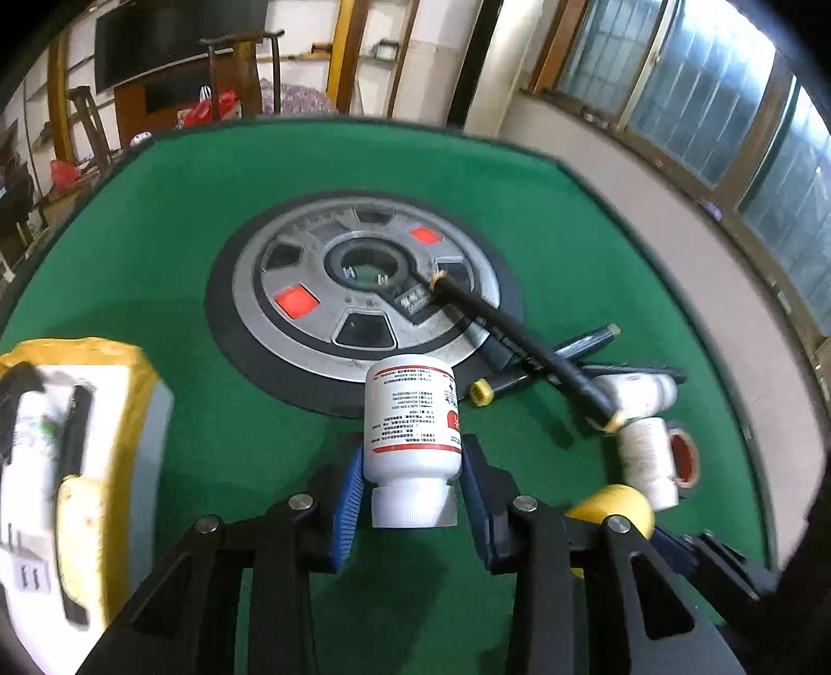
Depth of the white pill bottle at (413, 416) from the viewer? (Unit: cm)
I'd estimate 11.5 cm.

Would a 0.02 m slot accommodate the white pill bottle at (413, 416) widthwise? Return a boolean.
false

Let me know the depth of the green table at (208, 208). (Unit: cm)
24.2 cm from the camera.

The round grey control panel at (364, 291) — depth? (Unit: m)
Estimated at 0.210 m.

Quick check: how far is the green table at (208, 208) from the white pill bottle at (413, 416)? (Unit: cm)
About 28.9 cm, straight-line.

